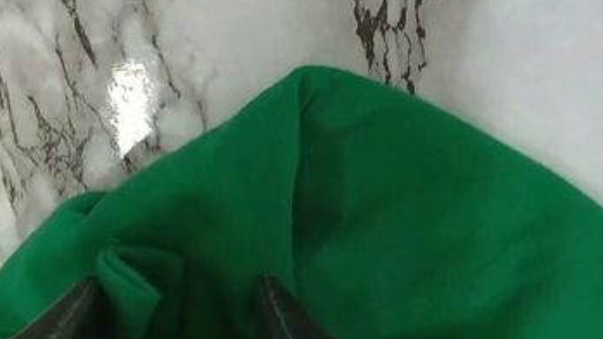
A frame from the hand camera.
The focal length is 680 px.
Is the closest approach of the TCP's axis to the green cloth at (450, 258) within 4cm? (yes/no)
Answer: no
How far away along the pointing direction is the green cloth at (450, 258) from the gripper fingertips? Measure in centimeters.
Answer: 1.1cm along the approach axis.
